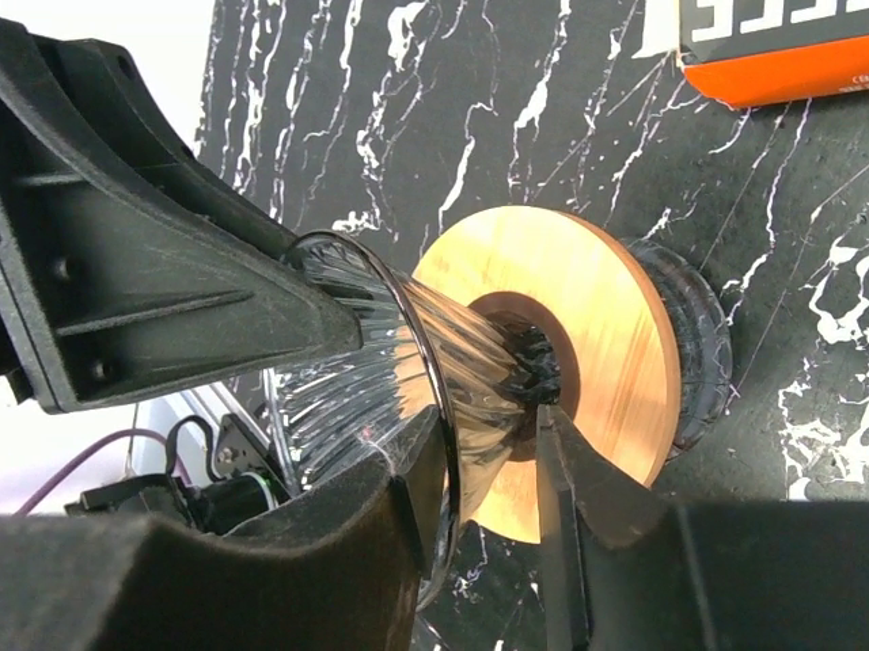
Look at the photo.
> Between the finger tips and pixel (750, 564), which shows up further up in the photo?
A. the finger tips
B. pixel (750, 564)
A. the finger tips
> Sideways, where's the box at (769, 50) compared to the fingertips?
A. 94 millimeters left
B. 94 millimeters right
B. 94 millimeters right
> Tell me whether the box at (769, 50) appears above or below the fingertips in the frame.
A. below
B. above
B. above
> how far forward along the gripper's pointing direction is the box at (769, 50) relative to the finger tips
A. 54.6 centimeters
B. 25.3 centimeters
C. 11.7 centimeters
C. 11.7 centimeters
